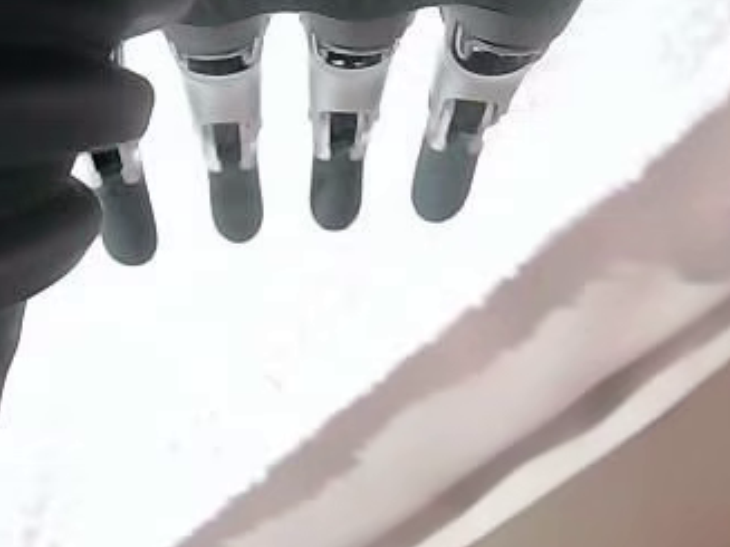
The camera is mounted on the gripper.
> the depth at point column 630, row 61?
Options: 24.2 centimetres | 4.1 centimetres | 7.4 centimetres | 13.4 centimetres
24.2 centimetres
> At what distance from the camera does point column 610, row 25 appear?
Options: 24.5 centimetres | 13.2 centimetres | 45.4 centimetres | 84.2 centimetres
24.5 centimetres
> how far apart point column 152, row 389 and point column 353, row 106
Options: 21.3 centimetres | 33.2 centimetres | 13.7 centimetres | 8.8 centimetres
13.7 centimetres
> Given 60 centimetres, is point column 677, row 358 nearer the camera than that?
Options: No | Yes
Yes
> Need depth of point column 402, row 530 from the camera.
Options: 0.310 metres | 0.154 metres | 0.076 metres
0.310 metres
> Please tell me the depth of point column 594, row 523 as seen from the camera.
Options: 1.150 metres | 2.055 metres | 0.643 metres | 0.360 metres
0.360 metres
